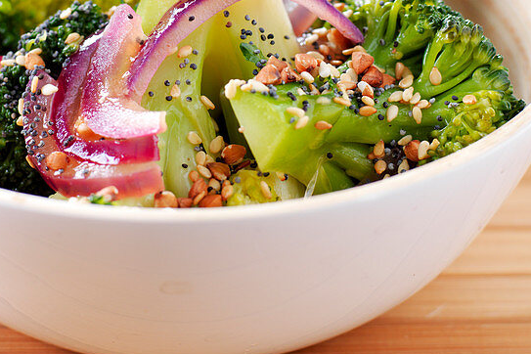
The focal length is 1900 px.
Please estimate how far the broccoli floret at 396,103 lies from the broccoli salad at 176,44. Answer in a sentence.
The straight-line distance between the broccoli floret at 396,103 and the broccoli salad at 176,44 is 4.2 centimeters.
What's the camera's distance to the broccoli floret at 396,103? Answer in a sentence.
The range from the camera to the broccoli floret at 396,103 is 35.4 centimeters.
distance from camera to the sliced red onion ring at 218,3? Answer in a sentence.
In camera coordinates, the sliced red onion ring at 218,3 has a depth of 35.2 centimeters.
